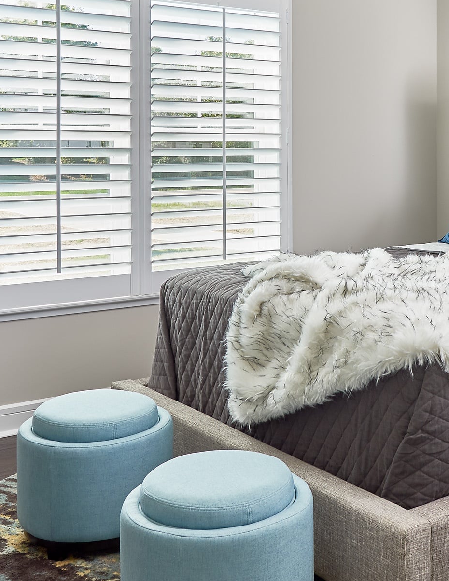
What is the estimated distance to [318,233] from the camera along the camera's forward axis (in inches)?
167

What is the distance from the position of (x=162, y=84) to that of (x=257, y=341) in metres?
1.78

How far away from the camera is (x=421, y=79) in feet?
14.9

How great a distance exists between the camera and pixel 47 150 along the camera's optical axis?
331 centimetres

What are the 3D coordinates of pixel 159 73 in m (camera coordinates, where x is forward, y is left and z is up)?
(3.59, 0.31, 1.04)

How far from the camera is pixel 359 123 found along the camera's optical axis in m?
4.32

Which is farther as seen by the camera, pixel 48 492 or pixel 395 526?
pixel 48 492

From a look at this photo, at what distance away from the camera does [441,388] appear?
1840 millimetres

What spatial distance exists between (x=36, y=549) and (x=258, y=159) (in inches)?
89.5

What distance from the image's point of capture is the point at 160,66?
357cm

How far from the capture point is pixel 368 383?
1962 mm

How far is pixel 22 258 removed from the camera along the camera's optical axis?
3331 millimetres

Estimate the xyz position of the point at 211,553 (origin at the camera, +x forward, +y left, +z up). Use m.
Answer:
(1.63, 0.03, -0.54)

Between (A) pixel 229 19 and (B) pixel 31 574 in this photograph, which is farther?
(A) pixel 229 19

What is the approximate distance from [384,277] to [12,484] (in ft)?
4.98

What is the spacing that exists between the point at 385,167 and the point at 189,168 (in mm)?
1352

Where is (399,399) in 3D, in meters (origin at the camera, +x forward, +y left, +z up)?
(1.89, -0.43, -0.26)

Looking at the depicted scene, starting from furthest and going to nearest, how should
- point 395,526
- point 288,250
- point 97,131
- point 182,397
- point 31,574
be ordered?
point 288,250 → point 97,131 → point 182,397 → point 31,574 → point 395,526

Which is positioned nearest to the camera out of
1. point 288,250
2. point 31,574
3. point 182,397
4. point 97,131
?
point 31,574

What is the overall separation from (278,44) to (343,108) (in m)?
0.56

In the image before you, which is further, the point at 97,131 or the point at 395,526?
the point at 97,131

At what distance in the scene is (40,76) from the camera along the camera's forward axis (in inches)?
129

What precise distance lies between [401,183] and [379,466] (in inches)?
114
